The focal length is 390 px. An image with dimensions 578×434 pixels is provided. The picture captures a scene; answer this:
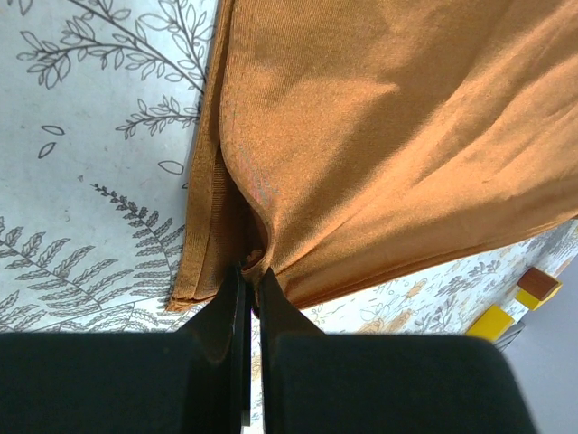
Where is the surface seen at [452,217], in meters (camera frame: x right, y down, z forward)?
(0.101, 0.000, 0.250)

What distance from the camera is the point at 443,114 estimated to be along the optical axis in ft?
0.56

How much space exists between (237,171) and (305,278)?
3.24 inches

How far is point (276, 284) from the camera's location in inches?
4.69

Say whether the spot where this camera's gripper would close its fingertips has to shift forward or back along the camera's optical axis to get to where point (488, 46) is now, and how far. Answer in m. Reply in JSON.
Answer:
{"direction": "forward", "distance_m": 0.019}

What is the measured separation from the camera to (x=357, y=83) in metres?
0.14

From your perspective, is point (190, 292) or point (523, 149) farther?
point (523, 149)

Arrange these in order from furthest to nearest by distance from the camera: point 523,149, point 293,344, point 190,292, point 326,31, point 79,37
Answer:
point 523,149
point 190,292
point 326,31
point 79,37
point 293,344

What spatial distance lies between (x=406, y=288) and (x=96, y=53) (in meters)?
0.25

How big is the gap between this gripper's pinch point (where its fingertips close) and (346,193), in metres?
0.05

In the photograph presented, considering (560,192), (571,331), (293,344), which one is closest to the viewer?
(293,344)

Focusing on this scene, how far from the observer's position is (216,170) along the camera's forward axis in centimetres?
12.4

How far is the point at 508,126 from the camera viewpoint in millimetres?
218

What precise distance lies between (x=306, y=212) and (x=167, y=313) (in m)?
0.07

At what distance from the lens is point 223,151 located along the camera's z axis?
0.12 m

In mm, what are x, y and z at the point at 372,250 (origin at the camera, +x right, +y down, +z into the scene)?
(45, 18, 214)

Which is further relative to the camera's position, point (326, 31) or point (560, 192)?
point (560, 192)

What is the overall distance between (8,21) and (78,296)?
3.16 inches

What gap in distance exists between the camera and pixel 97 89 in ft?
0.29

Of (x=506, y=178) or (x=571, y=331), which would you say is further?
(x=571, y=331)

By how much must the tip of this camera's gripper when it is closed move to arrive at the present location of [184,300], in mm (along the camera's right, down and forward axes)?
(-27, 13, 1)

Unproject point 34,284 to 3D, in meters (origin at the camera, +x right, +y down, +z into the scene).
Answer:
(-0.075, 0.020, 0.108)

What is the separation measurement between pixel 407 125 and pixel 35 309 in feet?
0.49

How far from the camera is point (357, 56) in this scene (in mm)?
132

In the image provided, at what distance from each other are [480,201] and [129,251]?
222 millimetres

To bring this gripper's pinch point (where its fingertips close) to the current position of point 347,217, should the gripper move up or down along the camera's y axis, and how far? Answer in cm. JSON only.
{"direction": "up", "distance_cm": 2.0}

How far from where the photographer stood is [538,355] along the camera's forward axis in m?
0.72
